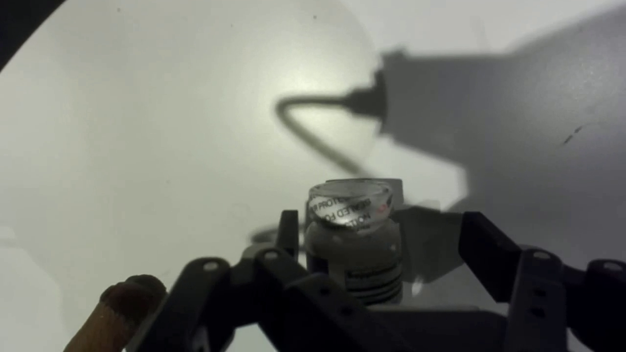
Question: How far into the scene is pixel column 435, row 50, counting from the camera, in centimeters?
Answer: Pixel column 435, row 50 sits about 17.3 centimeters away.

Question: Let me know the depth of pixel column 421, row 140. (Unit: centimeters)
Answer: 18.3 centimeters or so.

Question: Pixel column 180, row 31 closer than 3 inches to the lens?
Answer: No

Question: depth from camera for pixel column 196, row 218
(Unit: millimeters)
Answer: 216 millimeters.

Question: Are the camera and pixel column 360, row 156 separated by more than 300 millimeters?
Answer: No

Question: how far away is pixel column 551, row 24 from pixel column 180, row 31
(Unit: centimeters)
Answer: I'd say 18.3 centimeters.

